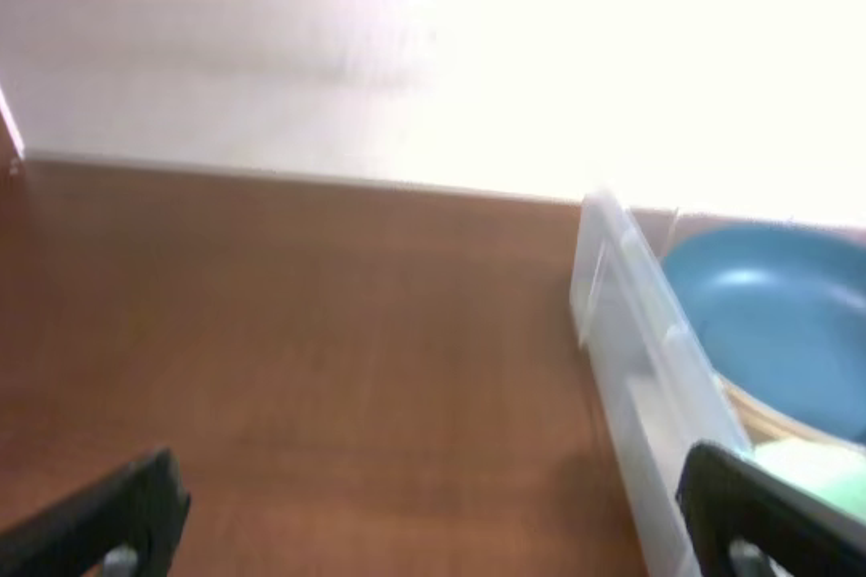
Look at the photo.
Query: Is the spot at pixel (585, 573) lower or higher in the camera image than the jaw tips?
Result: Lower
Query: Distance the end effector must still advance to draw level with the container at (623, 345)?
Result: About 21.8 cm
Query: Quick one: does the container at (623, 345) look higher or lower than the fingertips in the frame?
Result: Higher
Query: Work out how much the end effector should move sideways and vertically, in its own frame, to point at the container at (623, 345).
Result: Right: 12.1 cm; down: 10.9 cm
